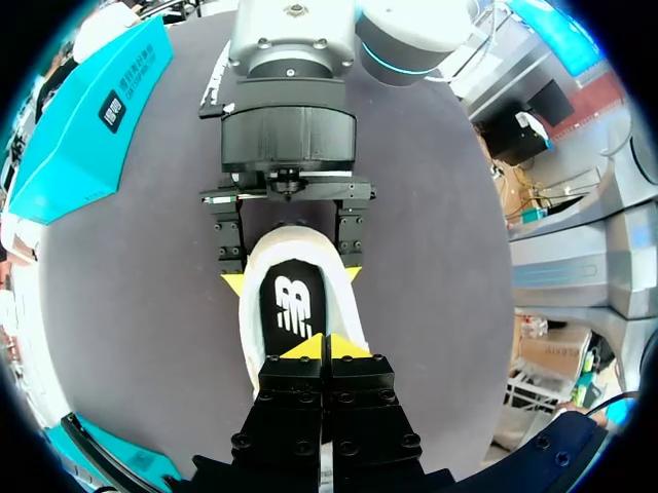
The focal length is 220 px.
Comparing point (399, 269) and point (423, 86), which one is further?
point (423, 86)

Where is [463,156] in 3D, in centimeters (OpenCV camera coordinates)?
(24.5, -17.1, 30.9)

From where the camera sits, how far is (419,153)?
28.6 cm

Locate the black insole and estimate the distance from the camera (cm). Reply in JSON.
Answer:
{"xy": [291, 308], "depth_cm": 18.4}

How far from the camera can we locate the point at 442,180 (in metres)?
0.287

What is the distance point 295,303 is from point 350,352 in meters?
0.107

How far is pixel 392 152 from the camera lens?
0.275 m

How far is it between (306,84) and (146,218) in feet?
0.795

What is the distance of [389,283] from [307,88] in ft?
0.704

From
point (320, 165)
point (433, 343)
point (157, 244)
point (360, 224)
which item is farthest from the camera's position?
point (433, 343)

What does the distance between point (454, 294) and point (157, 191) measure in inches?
16.59

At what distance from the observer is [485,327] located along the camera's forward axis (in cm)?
27.1

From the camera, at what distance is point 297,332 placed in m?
0.185

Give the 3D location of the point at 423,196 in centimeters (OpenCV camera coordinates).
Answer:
(13.3, -7.6, 27.4)

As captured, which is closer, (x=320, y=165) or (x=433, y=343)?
(x=320, y=165)

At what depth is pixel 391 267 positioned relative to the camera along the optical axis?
0.820 ft

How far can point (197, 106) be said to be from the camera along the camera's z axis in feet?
0.758

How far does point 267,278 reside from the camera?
0.181 meters
